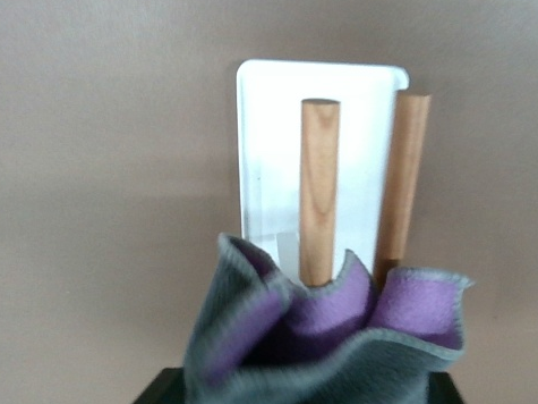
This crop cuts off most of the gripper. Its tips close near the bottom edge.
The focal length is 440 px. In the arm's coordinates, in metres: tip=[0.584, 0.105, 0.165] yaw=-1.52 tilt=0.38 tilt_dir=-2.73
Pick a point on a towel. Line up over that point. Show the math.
Towel: pixel (322, 397)
Spot straight below the gripper: (303, 360)
Offset right in the image ≈ 0.006 m
Offset up in the image ≈ -0.017 m
Image right, in the arm's axes = (cos(yaw), sin(yaw)) = (cos(-1.52), sin(-1.52)) = (0.051, -0.999)
Image up, in the arm's axes = (-sin(yaw), cos(yaw)) = (0.999, 0.051)
Move = offset right × image right + offset up × image up = 0.006 × (0.051, -0.999) + (-0.017) × (0.999, 0.051) = (-0.017, -0.007) m
New position = tip + move = (0.584, 0.105) + (-0.017, -0.007) = (0.567, 0.098) m
Distance to move = √((-0.017)² + (-0.007)²) = 0.018 m
Lined up before the move (within 0.02 m)? 0.018 < 0.02, so yes
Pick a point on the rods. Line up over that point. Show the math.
Rods: pixel (319, 183)
Spot straight below the gripper: (303, 360)
Offset right in the image ≈ 0.012 m
Offset up in the image ≈ 0.072 m
Image right, in the arm's axes = (cos(yaw), sin(yaw)) = (cos(-1.52), sin(-1.52)) = (0.051, -0.999)
Image up, in the arm's axes = (-sin(yaw), cos(yaw)) = (0.999, 0.051)
Move = offset right × image right + offset up × image up = 0.012 × (0.051, -0.999) + 0.072 × (0.999, 0.051) = (0.073, -0.008) m
New position = tip + move = (0.584, 0.105) + (0.073, -0.008) = (0.657, 0.097) m
Distance to move = √(0.073² + (-0.008)²) = 0.073 m
Lined up before the move (within 0.02 m)? 0.073 ≥ 0.02, so no
